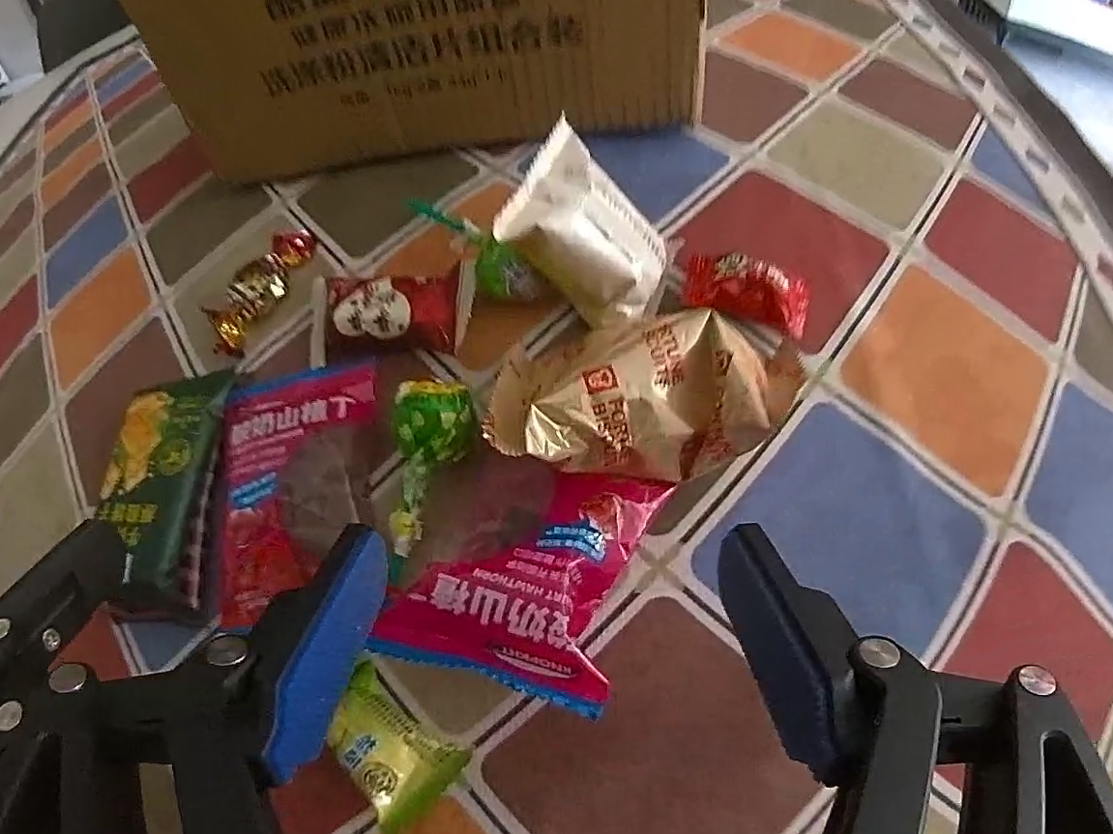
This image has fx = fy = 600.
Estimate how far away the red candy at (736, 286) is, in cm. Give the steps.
Real size ≈ 4.1 cm
Edges: (685, 270), (808, 310)
Apparent size = sqrt((808 - 685)^2 + (310 - 270)^2) = 129 px
Distance from the camera = focal length * real size / apparent size = 600 * 4.1 / 129 = 19.1 cm
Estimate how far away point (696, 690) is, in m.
0.13
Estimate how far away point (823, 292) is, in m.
0.19
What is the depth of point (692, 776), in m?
0.11
